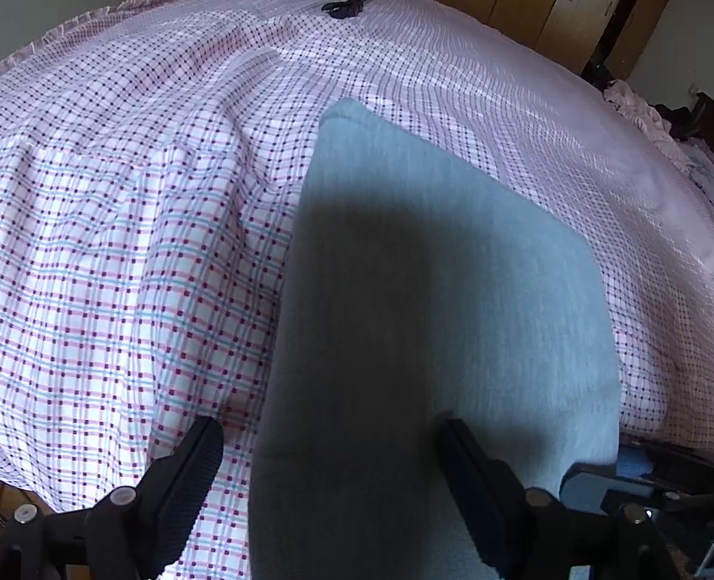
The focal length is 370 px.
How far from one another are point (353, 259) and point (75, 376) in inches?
4.72

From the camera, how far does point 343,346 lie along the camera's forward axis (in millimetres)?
111

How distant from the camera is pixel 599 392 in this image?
0.14 metres

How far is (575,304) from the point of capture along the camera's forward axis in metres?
0.15

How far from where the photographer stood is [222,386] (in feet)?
0.39

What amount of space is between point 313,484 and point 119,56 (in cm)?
29.1

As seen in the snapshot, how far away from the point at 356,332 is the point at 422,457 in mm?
45

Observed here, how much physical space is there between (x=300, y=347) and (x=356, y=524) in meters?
0.06

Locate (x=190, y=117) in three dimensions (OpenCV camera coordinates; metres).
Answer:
(-0.077, -0.085, 0.149)

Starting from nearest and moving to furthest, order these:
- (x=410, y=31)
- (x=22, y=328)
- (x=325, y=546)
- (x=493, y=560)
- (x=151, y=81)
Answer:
(x=493, y=560), (x=325, y=546), (x=22, y=328), (x=151, y=81), (x=410, y=31)

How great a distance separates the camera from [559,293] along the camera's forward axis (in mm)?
153

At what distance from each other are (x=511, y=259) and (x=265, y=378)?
112 millimetres

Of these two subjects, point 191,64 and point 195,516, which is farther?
point 191,64

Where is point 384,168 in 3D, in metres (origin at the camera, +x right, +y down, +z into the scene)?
(0.012, -0.050, 0.145)

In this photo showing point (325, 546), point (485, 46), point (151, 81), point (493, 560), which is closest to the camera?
point (493, 560)

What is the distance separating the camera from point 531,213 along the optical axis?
0.543 feet

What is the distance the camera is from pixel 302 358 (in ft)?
0.35

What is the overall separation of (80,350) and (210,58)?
0.729ft

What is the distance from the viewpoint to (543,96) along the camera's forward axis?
18.43 inches

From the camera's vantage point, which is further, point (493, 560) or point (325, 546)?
point (325, 546)

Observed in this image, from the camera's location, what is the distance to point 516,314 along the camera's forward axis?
0.459 ft

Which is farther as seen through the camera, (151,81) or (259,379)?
(151,81)

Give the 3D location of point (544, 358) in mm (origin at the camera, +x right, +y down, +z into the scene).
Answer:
(79, 27, 137)
